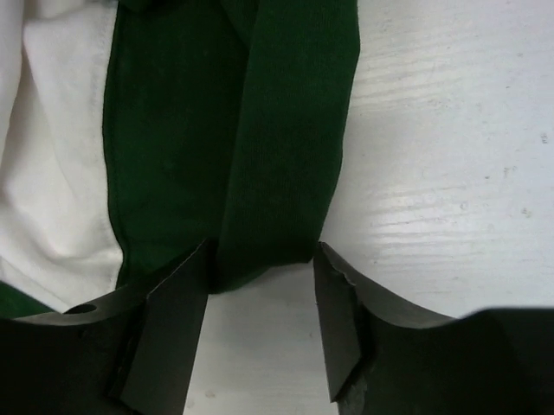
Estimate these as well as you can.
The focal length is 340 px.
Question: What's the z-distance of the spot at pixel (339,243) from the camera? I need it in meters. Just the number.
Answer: 0.161

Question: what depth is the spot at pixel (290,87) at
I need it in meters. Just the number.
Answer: 0.125

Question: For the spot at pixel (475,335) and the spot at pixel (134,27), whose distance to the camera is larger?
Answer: spot at pixel (134,27)

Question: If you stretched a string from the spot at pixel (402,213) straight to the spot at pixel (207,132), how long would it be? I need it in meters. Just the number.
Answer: 0.095

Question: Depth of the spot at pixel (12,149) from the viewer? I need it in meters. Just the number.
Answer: 0.171

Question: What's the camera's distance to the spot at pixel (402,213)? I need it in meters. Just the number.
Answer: 0.154

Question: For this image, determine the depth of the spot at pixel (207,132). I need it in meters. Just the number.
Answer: 0.152

